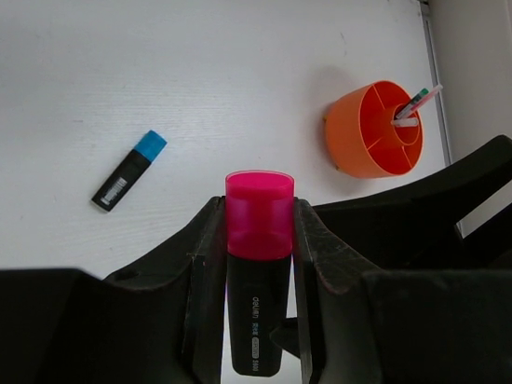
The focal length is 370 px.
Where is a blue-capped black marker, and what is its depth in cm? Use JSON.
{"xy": [138, 160], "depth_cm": 42.0}
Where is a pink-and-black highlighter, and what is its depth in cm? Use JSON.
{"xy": [260, 197], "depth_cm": 13.2}
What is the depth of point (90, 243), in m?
0.396
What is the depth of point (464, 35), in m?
0.814
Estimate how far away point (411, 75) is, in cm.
76.2
